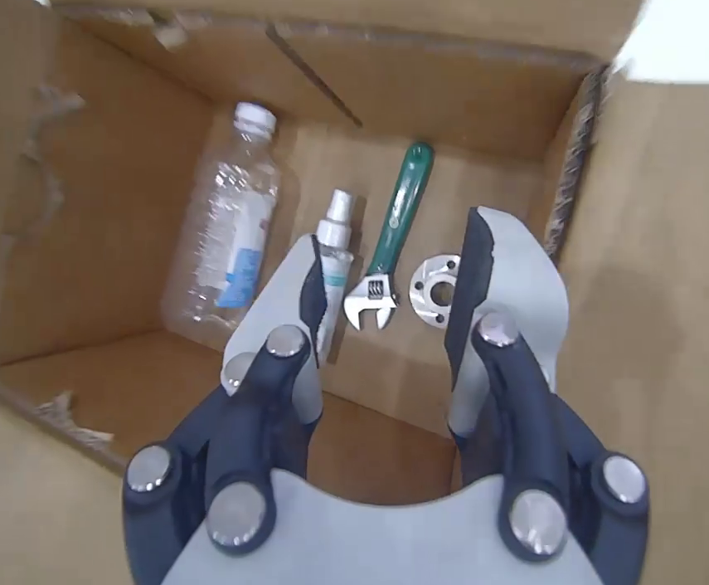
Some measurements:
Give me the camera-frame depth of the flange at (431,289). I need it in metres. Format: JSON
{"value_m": 0.302}
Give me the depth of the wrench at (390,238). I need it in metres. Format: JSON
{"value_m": 0.305}
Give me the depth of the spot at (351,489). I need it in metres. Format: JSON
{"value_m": 0.244}
